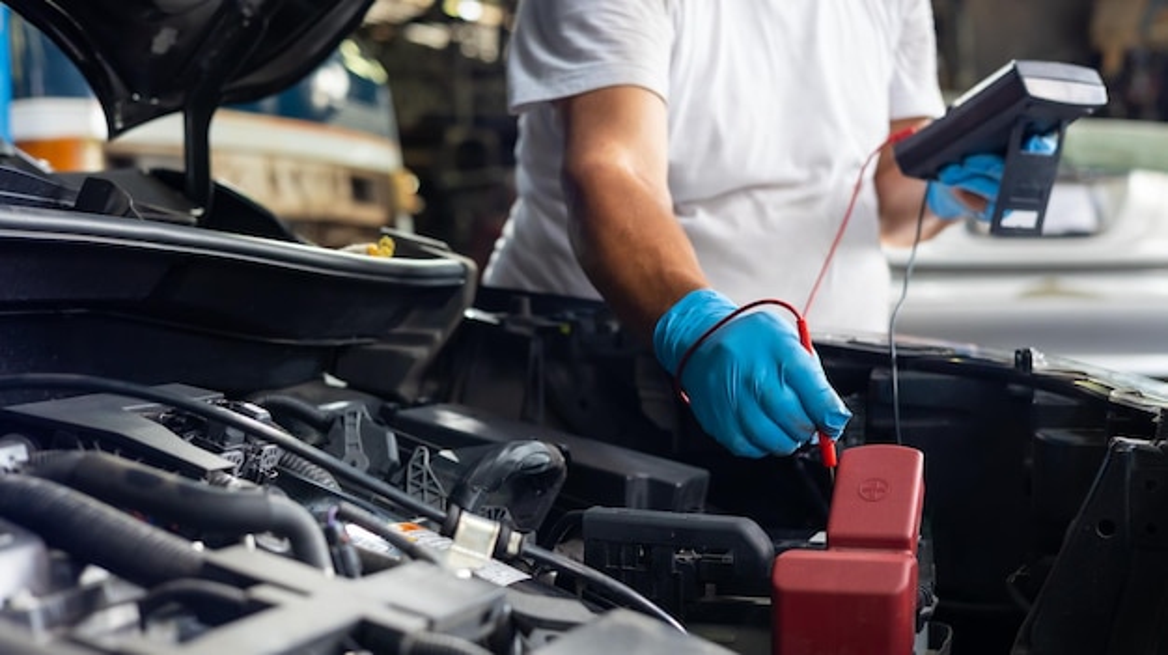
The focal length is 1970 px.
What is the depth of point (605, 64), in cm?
194.8
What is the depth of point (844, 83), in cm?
216.9
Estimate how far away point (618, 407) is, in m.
1.934
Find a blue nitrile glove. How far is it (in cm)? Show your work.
Pixel: (749, 377)
Endpoints: (667, 312), (838, 437)
Span in the image = √((838 − 667)² + (437 − 312)²) = 212 px
True span ≈ 16.9 cm
Distance = focal length × true span ÷ span in the image = 1970 × 16.9 ÷ 212 = 157.0 cm
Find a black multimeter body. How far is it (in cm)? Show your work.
Pixel: (1008, 135)
Endpoints: (920, 178), (1098, 73)
Span in the image = √((1098 − 920)² + (178 − 73)²) = 207 px
True span ≈ 20.4 cm
Distance = focal length × true span ÷ span in the image = 1970 × 20.4 ÷ 207 = 194.1 cm
